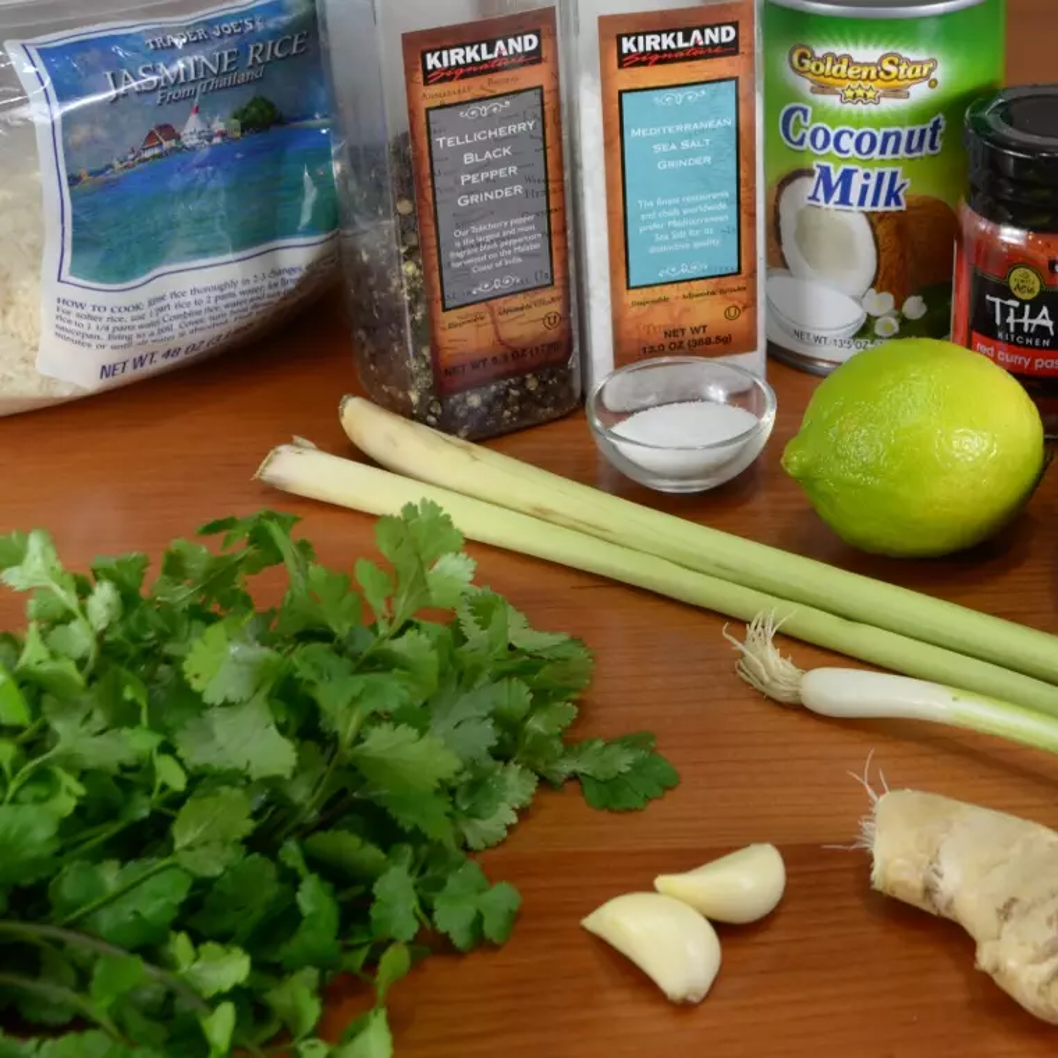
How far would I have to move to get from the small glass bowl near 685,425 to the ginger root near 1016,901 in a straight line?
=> 8.1 inches
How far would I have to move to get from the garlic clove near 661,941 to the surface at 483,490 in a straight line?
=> 6.7 inches
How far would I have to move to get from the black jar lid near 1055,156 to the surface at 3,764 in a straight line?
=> 12.2 inches
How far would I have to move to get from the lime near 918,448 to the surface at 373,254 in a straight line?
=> 6.7 inches
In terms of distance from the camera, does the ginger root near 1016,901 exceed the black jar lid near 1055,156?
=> no
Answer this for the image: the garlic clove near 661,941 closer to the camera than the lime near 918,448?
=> yes
